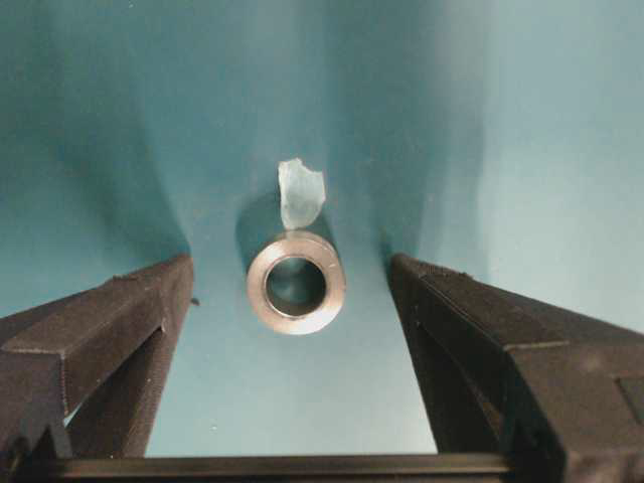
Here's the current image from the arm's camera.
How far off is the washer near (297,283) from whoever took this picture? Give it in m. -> approx. 0.172 m
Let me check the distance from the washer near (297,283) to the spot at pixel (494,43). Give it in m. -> approx. 0.079 m
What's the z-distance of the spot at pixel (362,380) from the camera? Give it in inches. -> approx. 7.0 in
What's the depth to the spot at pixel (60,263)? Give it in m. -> approx. 0.170 m
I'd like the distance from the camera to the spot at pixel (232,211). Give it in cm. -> approx. 16.7 cm
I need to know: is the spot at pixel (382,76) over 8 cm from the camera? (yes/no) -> yes
